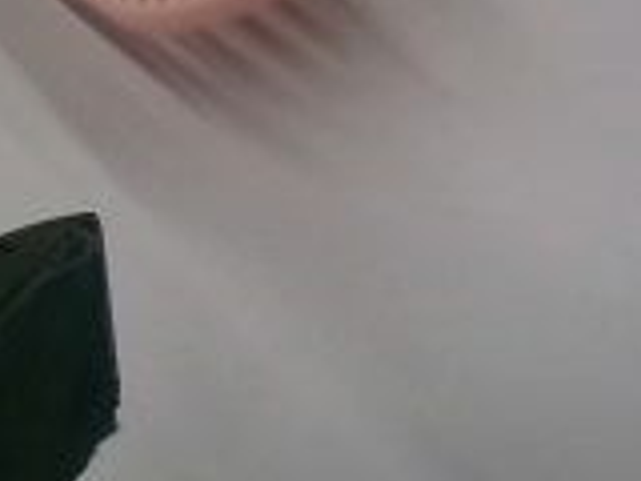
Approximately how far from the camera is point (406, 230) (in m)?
0.16

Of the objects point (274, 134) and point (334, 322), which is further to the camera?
point (274, 134)

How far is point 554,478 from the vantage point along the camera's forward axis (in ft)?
0.44

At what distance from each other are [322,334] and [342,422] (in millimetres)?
16

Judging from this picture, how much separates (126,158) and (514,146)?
76 mm

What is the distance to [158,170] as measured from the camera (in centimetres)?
17.1

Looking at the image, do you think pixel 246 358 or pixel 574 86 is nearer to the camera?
pixel 246 358

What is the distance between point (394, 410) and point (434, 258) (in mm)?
30

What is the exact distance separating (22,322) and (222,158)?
10.0cm

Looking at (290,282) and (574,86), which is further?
(574,86)

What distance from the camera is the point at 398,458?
0.14 metres

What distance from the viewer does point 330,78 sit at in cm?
18.4

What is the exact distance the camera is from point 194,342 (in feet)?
0.49

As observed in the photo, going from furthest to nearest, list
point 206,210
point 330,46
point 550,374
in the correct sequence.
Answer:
point 330,46
point 206,210
point 550,374

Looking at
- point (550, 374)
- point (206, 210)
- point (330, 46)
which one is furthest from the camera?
point (330, 46)

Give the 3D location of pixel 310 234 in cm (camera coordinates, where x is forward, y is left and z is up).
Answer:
(16.1, 0.1, 0.1)

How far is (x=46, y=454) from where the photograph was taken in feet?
0.26

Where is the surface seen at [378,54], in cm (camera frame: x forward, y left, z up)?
(18.8, -1.3, 4.1)

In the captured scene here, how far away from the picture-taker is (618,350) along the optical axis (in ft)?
0.48

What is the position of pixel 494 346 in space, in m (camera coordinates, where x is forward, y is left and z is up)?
(0.147, -0.030, -0.018)

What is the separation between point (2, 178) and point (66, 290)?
3.83 inches

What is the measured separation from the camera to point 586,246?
0.16 metres

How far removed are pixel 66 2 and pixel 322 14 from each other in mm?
57
